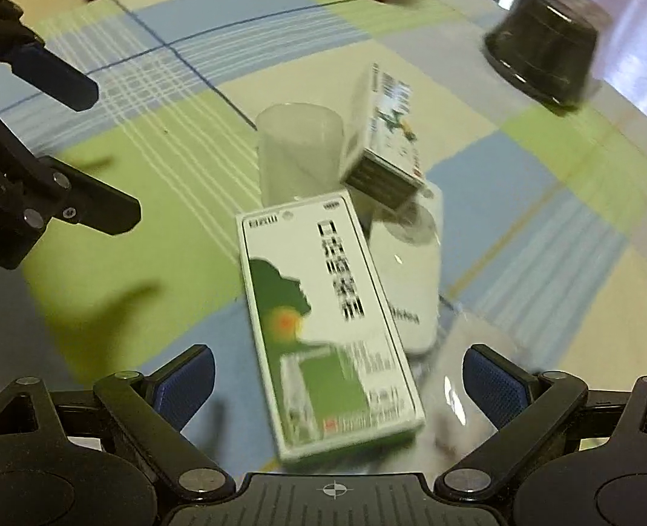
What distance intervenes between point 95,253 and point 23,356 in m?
0.065

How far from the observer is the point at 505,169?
1.032 ft

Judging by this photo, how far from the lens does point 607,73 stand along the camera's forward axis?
1.103 metres

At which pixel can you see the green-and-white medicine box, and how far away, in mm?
[330,325], 176 mm

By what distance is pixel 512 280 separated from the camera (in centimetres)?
25.7

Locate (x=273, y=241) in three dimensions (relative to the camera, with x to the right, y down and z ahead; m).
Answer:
(-0.022, -0.009, 0.198)

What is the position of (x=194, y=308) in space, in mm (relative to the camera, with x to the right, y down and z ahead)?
(-61, 22, 207)

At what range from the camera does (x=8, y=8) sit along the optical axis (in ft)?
0.493

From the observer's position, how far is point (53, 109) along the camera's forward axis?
257 millimetres

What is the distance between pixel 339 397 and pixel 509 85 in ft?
1.201

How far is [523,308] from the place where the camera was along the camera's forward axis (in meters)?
0.247

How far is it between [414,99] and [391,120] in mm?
108

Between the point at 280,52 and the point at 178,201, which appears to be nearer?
the point at 178,201

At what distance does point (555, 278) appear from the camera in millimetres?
265

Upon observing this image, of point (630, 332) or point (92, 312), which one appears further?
point (630, 332)

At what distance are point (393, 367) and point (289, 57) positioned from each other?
0.891 feet

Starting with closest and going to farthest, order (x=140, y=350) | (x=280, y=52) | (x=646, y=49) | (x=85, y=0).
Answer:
(x=140, y=350)
(x=280, y=52)
(x=85, y=0)
(x=646, y=49)

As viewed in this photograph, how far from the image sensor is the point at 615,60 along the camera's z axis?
1.063 metres
